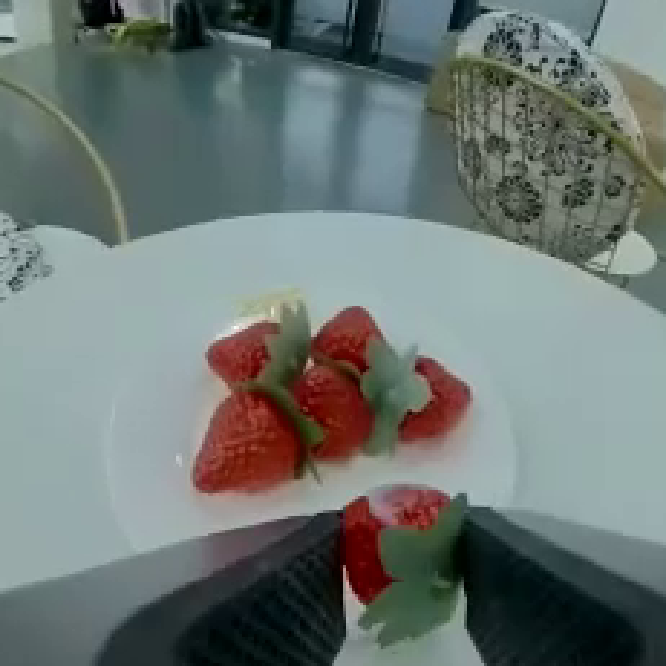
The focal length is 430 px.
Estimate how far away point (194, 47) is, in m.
3.192
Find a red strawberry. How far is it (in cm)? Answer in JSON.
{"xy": [439, 416], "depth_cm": 16.1}
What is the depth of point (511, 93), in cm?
55.8
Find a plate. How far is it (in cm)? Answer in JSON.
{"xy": [165, 399], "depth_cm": 15.3}
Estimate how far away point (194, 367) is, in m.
0.167
